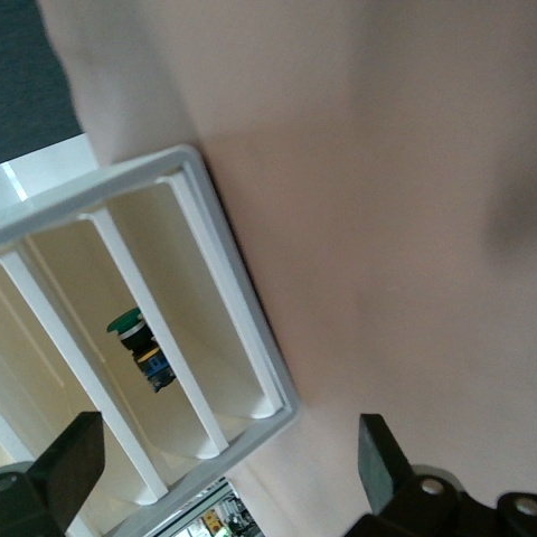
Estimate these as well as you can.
> Q: lateral offset of the green button from the end effector's fingertips. Roughly is fine.
Left by 11 cm
> How far in front of the tool tip does the green button sit along the tool axis, ignoring sideways offset? Roughly is fine.
25 cm
